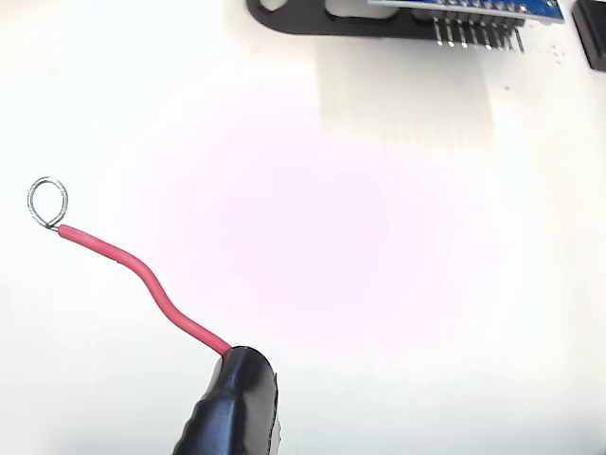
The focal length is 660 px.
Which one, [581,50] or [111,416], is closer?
[111,416]

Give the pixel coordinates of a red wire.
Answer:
(142,275)

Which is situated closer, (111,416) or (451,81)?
(111,416)

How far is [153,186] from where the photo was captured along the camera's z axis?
29.7 centimetres

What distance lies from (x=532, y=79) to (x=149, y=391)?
263 mm

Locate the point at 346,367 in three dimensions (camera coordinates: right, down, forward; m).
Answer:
(0.010, 0.057, 0.265)

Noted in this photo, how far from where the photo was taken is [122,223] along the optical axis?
11.32 inches

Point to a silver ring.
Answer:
(46, 202)

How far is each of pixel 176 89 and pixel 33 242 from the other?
10.8 cm

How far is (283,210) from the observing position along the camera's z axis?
29.6 centimetres

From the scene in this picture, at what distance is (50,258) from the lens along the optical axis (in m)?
0.277

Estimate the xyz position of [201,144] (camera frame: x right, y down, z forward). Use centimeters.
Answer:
(-5.7, -4.1, 30.9)

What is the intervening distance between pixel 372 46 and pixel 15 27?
0.218m

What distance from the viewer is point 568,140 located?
1.081 ft

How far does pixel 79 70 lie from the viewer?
0.327 meters

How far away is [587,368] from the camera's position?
0.894ft

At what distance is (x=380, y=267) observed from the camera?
0.940 feet

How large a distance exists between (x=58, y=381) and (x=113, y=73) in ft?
0.549
